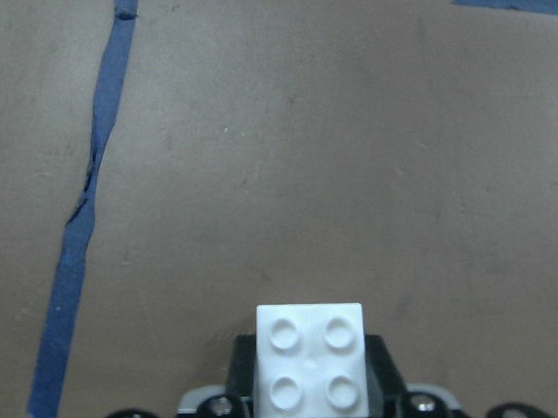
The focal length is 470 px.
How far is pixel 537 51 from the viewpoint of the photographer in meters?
0.194

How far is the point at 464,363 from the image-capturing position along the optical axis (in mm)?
163

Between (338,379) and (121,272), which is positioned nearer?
(338,379)

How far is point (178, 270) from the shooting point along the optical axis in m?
0.167

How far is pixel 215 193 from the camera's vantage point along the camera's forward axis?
0.570 feet

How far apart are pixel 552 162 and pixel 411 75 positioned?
64 millimetres

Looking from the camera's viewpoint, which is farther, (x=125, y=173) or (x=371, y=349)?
(x=125, y=173)

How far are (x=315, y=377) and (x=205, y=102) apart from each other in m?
0.108

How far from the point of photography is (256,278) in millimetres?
167

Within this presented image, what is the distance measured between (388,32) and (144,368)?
15.9 cm

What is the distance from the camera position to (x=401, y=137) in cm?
18.2

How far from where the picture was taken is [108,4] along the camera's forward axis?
19.1 centimetres

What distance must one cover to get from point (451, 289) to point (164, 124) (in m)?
0.122

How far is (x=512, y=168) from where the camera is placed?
181 mm

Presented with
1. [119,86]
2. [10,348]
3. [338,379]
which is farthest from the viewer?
[119,86]

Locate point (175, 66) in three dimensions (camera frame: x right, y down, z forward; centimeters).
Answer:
(-4.1, -5.7, 18.6)

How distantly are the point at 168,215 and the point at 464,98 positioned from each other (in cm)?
12.4

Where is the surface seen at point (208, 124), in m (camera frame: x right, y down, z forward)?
(-0.027, -0.032, 0.180)

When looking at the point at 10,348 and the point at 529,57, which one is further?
the point at 529,57

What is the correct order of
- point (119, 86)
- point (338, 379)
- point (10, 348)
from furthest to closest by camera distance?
point (119, 86)
point (10, 348)
point (338, 379)

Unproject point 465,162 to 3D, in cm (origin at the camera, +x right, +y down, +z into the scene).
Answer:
(7.2, -1.8, 18.1)

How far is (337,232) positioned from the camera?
172 mm

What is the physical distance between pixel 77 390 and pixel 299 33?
0.511 ft
